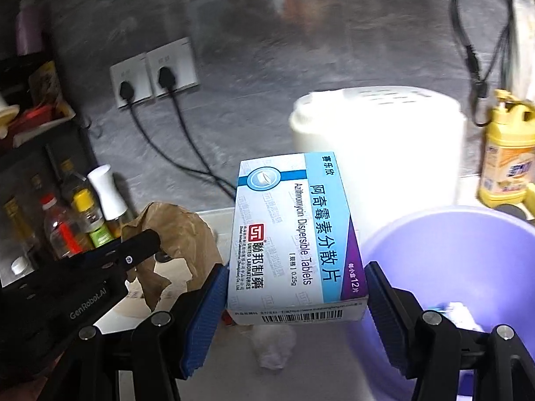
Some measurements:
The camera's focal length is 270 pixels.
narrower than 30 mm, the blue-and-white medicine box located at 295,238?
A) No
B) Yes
A
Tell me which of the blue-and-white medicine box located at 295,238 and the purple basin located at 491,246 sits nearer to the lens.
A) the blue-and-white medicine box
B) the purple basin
A
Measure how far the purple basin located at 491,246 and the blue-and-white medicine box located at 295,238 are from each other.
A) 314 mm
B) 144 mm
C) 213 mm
C
